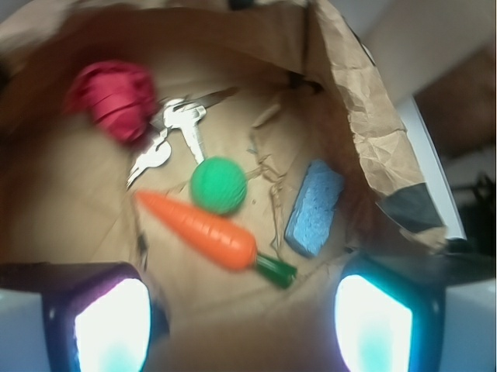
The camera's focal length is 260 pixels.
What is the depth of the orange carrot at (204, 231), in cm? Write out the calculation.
Real span ≈ 10.3 cm
Endpoints: (135, 192), (255, 260)
Span in the image = √((255 − 135)² + (260 − 192)²) = 138 px
Distance = focal length × real span / span in the image = 260 × 10.3 / 138 = 19.4 cm
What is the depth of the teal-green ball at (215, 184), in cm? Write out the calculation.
Real span ≈ 3.9 cm
Endpoints: (192, 176), (245, 194)
Span in the image = √((245 − 192)² + (194 − 176)²) = 56 px
Distance = focal length × real span / span in the image = 260 × 3.9 / 56 = 18.1 cm
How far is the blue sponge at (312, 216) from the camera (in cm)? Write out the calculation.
Real span ≈ 7.0 cm
Endpoints: (299, 253), (330, 168)
Span in the image = √((330 − 299)² + (253 − 168)²) = 90 px
Distance = focal length × real span / span in the image = 260 × 7.0 / 90 = 20.2 cm
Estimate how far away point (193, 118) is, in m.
0.21
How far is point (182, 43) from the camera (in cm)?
18.7
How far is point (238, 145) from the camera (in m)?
0.21
